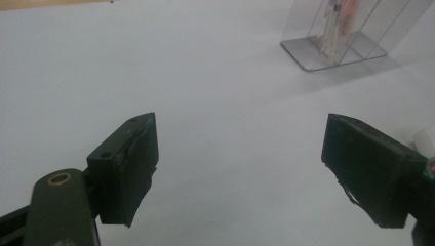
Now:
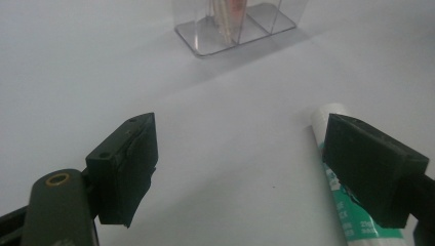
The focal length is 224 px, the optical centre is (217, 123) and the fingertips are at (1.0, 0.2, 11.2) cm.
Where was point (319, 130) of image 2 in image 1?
[424, 148]
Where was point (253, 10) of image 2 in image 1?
[352, 38]
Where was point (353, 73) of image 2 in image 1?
out of view
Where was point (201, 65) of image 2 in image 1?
[307, 78]
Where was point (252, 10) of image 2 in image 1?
[351, 38]
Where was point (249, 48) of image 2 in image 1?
[347, 69]
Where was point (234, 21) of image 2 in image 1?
[340, 44]
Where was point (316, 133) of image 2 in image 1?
[420, 150]
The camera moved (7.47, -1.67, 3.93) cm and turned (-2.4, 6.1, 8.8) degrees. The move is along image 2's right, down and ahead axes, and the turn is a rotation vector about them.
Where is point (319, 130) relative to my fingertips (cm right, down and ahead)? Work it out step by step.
Match in image 1: (424, 148)
Lens distortion: small
With the camera's turn undone = (424, 148) rotated by (2.4, -6.1, -8.8) degrees = (384, 109)
Shift in x = 384 − 319 = 65 px
Pixels from centre = 384 − 217 = 167 px
Depth = (focal length × move right − pixels from centre × move ahead) / shift = (224 × 7.47 − 167 × 3.93) / 65 = (1673.28 − 656.31) / 65 = 1016.97 / 65 = 15.6 cm
Right of the camera = (x − centre x) × depth / focal length = (319 − 217) × 15.6 / 224 = 7.1 cm
Down from the camera = (y − centre y) × depth / focal length = (130 − 123) × 15.6 / 224 = 0.5 cm
From the fingertips = (right, down, depth) − fingertips = (7.1, 0.5, 15.6) − (1.0, 0.2, 11.2) = (6.1, 0.3, 4.4) cm
Between the fingers? no
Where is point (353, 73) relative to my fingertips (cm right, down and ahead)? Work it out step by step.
Match in image 1: out of view, so can't triangulate
Estimated depth ≈ 21.0 cm
Right of the camera ≈ 12.9 cm
Down from the camera ≈ -4.7 cm
From the fingertips = (right, down, depth) − fingertips = (12.9, -4.7, 21.0) − (1.0, 0.2, 11.2) = (11.9, -4.9, 9.8) cm
Between the fingers? no
